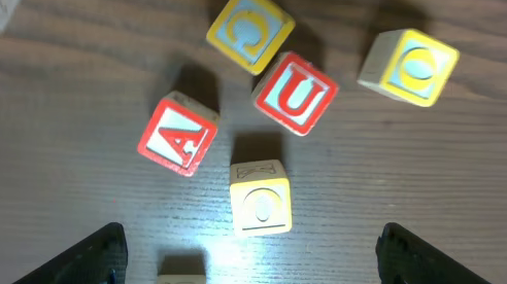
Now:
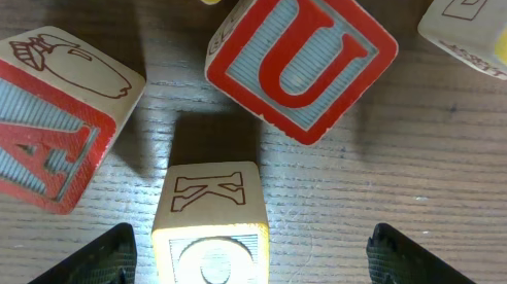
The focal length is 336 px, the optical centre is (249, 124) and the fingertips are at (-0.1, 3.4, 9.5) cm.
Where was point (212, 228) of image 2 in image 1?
[260, 183]
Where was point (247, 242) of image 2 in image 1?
[278, 191]
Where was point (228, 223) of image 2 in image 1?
[267, 181]
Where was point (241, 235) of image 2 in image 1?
[275, 187]
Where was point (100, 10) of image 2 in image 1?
[199, 82]
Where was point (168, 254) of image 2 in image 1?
[237, 199]
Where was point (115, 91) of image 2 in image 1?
[212, 116]
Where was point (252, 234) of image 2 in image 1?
[281, 186]
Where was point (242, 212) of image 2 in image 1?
[274, 176]
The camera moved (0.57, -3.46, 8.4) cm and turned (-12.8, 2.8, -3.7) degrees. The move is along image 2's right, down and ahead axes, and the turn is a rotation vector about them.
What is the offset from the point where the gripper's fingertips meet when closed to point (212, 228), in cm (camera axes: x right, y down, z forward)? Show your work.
Same point in image 1: (260, 183)
Lens distortion: small
Without the rotation = (260, 183) rotated by (12.8, -2.8, 3.7) degrees = (242, 107)
Shift in y = 107 − 228 = -121 px
Pixels from centre = 107 − 124 = -17 px
Depth = (focal length × move down − pixels from centre × move ahead) ÷ shift = (336 × (-3.46) − (-17) × 8.4) ÷ (-121) = (-1162.56 − (-142.8)) ÷ (-121) = -1019.76 ÷ (-121) = 8.4 cm
Right of the camera = (x − centre x) × depth ÷ focal length = (212 − 249) × 8.4 ÷ 336 = -0.9 cm
Down from the camera = (y − centre y) × depth ÷ focal length = (228 − 124) × 8.4 ÷ 336 = 2.6 cm
Offset = (right, down, depth) − fingertips = (-0.9, 2.6, 8.4) − (-0.1, 3.4, 9.5) = (-0.8, -0.8, -1.1) cm
Between the fingers? maybe
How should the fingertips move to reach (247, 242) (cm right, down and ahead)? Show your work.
Same point in image 1: (278, 191)
Lens distortion: small
Without the rotation = (278, 191) rotated by (12.8, -2.8, 3.7) degrees = (259, 116)
Shift in y = 116 − 242 = -126 px
Pixels from centre = 116 − 124 = -8 px
Depth = (focal length × move down − pixels from centre × move ahead) ÷ shift = (336 × (-3.46) − (-8) × 8.4) ÷ (-126) = (-1162.56 − (-67.2)) ÷ (-126) = -1095.36 ÷ (-126) = 8.7 cm
Right of the camera = (x − centre x) × depth ÷ focal length = (247 − 249) × 8.7 ÷ 336 = -0.1 cm
Down from the camera = (y − centre y) × depth ÷ focal length = (242 − 124) × 8.7 ÷ 336 = 3.1 cm
Offset = (right, down, depth) − fingertips = (-0.1, 3.1, 8.7) − (-0.1, 3.4, 9.5) = (0.0, -0.3, -0.8) cm
Between the fingers? yes
